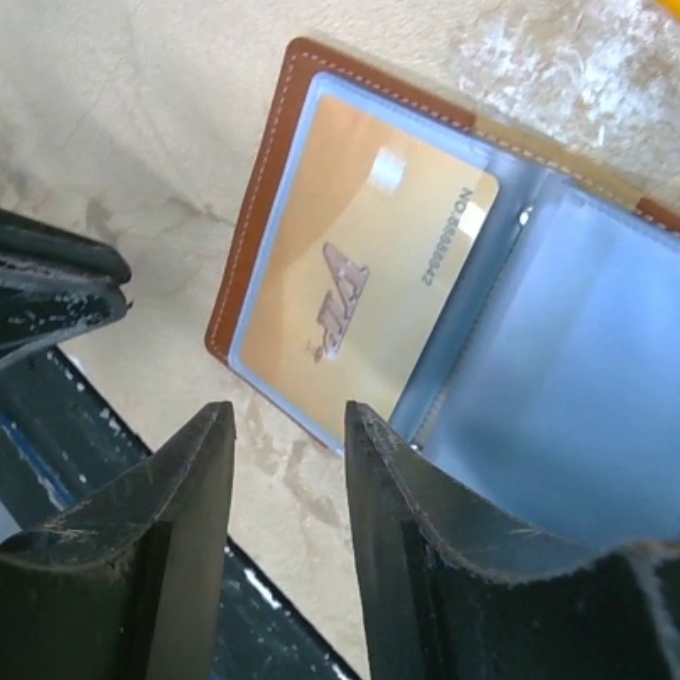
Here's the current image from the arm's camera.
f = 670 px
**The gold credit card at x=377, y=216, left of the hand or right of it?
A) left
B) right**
B) right

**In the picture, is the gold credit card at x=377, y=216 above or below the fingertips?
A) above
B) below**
A) above

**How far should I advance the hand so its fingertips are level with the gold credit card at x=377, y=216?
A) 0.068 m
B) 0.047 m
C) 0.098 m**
B) 0.047 m

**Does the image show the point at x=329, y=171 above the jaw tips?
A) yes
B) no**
A) yes

